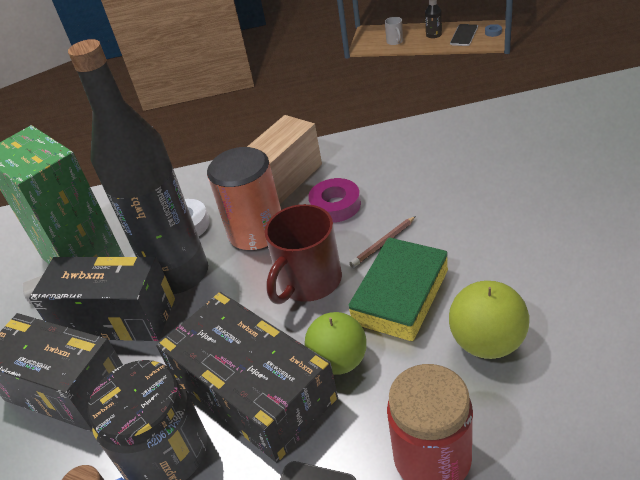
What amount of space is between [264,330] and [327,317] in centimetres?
6.3

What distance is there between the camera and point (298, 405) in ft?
1.973

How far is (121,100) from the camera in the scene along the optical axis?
653 mm

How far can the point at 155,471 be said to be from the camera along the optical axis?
0.581 m

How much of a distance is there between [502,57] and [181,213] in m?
1.965

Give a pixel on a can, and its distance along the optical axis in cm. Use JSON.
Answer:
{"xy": [244, 195], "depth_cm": 76.3}

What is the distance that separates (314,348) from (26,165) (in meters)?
0.376

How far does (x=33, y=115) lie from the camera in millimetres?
2611

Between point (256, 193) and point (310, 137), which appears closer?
point (256, 193)

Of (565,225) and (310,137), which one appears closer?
(565,225)

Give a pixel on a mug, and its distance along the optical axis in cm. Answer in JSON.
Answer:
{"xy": [306, 264], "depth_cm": 71.3}

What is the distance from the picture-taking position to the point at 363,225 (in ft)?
2.728

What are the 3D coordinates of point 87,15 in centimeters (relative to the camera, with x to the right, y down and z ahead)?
(-95.5, -92.2, 273.6)

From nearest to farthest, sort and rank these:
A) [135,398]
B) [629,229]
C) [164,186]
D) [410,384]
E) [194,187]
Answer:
1. [410,384]
2. [135,398]
3. [164,186]
4. [629,229]
5. [194,187]

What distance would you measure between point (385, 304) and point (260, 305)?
15.2 cm

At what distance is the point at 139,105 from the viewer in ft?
8.352

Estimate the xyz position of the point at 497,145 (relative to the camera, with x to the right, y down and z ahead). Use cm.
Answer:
(24.2, -12.9, 90.9)

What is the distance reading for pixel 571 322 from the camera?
26.75 inches

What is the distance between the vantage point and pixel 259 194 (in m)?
0.772
